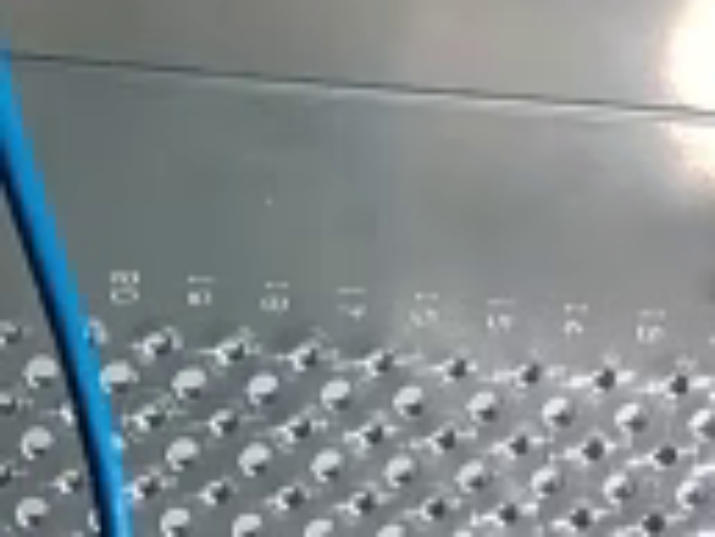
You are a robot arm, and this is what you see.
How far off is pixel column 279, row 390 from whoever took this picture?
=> 448 millimeters.
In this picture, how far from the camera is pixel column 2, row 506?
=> 444 millimeters.
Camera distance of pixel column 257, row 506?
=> 454 millimeters.
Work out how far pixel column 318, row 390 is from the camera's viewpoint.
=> 449 millimeters.
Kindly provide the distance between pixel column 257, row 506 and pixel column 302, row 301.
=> 58 millimeters.
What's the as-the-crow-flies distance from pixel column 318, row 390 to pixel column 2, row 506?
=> 92 millimeters.
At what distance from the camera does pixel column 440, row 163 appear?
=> 442 millimeters.
